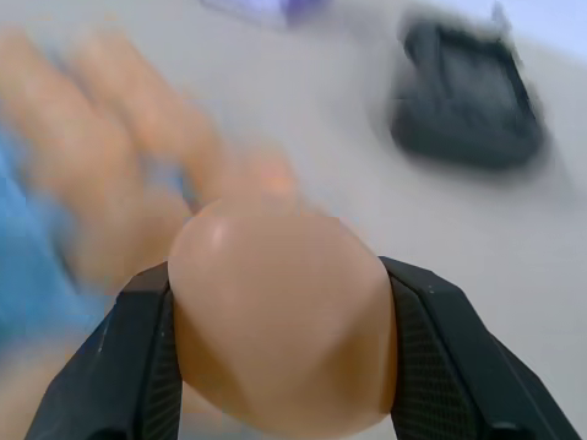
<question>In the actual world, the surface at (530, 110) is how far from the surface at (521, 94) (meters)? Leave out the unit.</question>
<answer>0.031</answer>
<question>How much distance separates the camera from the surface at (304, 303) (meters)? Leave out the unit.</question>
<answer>0.078</answer>
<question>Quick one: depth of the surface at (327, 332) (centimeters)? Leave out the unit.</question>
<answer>7.6</answer>
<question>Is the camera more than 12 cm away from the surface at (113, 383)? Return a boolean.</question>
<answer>false</answer>
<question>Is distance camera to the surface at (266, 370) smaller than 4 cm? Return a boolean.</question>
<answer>false</answer>
